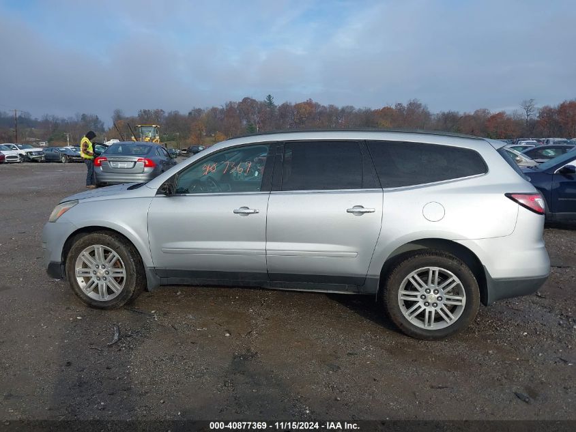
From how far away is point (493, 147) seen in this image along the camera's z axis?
396cm

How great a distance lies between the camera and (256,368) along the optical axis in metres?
3.37

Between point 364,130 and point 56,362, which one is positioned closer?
point 56,362

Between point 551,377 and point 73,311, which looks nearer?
point 551,377

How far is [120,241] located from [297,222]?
5.83ft

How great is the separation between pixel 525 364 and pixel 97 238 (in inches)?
155

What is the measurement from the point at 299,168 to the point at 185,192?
3.71ft

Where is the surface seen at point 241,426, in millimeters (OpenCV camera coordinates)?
(-287, 1289, 2705)

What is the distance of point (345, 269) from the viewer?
12.8 feet

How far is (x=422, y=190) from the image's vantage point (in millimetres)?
3806

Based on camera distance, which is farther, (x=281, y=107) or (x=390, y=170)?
(x=281, y=107)

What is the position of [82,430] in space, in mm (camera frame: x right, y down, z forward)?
(-1228, 1283, 2640)

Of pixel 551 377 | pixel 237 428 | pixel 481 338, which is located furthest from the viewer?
pixel 481 338

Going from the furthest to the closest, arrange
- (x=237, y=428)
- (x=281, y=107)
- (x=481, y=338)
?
(x=281, y=107)
(x=481, y=338)
(x=237, y=428)

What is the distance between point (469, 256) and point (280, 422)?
2.15 meters

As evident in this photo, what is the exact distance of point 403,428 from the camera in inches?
106

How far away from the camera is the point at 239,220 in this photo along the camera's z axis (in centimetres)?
401

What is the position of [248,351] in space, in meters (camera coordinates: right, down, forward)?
(-0.32, 1.11, 3.63)

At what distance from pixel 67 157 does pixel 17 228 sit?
1317 inches

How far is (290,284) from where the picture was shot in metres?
4.11

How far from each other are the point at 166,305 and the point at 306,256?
1671mm

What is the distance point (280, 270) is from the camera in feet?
13.3

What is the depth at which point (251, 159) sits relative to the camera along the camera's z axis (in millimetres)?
4277
